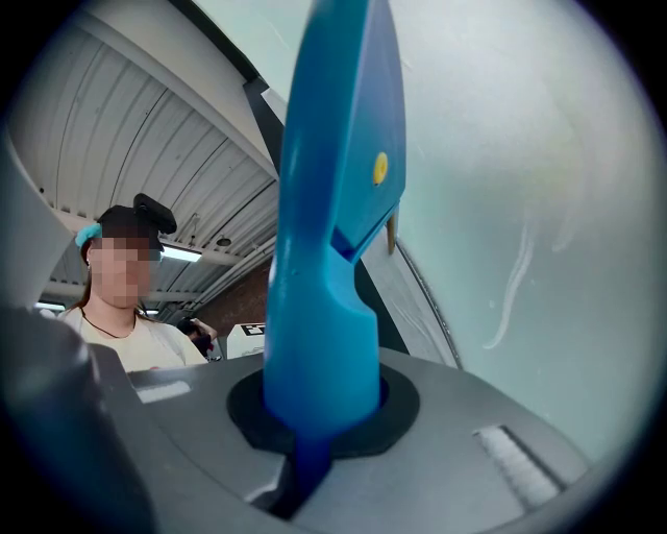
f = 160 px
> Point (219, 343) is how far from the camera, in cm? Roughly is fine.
225 cm
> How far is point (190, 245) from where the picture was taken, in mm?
1952 mm
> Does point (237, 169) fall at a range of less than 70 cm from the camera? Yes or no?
no
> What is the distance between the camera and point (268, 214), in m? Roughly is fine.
2.34 m
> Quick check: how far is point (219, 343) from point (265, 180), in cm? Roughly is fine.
274 cm
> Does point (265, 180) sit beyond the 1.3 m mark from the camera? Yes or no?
yes
